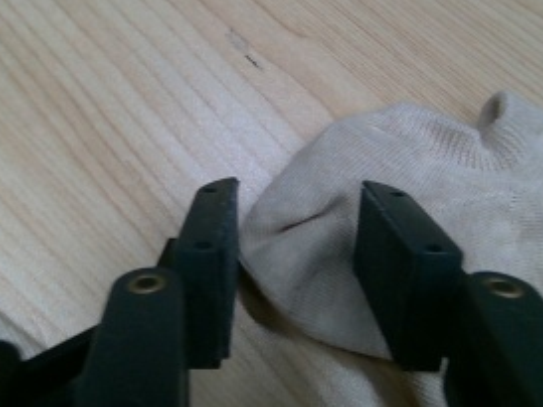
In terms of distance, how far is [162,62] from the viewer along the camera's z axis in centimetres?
13.0

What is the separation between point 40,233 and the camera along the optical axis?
104mm

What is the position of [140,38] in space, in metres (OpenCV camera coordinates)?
(-0.041, -0.051, 0.132)

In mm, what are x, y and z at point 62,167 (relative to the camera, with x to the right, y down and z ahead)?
(-55, -9, 112)

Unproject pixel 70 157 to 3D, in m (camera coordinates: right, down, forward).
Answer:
(-0.053, -0.012, 0.113)

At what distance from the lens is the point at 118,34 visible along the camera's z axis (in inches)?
5.17

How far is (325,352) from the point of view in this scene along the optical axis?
0.10 meters

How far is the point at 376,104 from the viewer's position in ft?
0.45

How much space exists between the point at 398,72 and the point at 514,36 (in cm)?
5.3

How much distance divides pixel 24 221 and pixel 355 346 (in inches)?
3.33

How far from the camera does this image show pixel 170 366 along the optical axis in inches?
2.07

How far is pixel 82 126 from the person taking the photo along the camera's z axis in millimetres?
117

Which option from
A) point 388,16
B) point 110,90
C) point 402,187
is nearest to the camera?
point 402,187

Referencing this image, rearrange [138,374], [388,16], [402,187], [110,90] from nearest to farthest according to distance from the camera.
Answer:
[138,374] → [402,187] → [110,90] → [388,16]

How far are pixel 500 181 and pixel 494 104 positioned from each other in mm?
35

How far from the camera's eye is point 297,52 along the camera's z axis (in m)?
0.14

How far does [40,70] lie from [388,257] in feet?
0.36

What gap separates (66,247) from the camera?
0.10 metres

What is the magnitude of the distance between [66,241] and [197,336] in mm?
51

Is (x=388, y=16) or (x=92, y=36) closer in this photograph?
(x=92, y=36)

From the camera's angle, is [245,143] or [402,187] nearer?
[402,187]

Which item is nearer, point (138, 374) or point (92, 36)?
point (138, 374)

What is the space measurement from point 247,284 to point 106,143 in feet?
0.18
